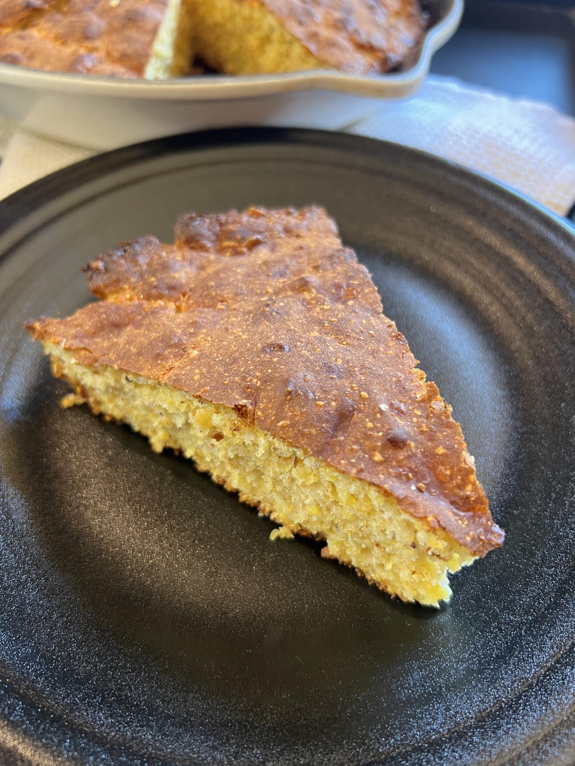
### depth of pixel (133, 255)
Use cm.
Close to 23.2 cm.

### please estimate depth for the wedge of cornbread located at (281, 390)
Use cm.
Somewhere near 19.3 cm.

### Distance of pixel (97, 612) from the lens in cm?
About 19.1 cm from the camera.

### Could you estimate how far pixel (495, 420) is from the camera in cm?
22.1 cm from the camera.

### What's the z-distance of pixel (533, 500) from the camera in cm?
Around 20.4 cm.

